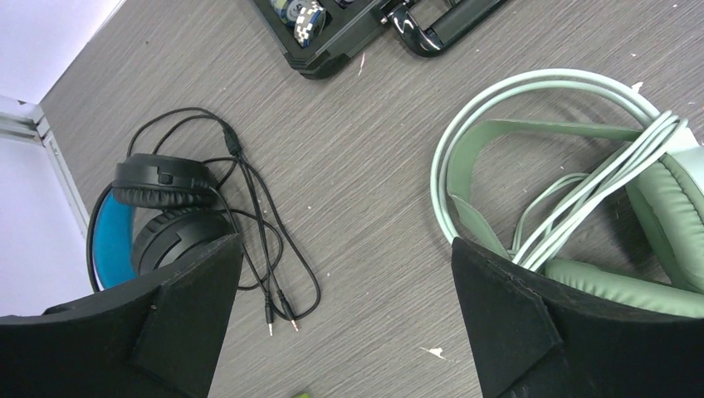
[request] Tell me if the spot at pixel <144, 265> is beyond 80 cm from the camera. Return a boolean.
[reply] false
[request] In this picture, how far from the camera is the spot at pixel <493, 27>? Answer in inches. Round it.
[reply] approx. 13 in
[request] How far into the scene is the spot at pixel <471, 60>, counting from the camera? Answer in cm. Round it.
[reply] approx. 34 cm
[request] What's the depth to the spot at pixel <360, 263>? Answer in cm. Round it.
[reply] approx. 36 cm
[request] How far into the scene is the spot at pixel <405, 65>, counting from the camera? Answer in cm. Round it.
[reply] approx. 36 cm
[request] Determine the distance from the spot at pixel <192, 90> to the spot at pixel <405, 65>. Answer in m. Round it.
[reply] approx. 0.27 m
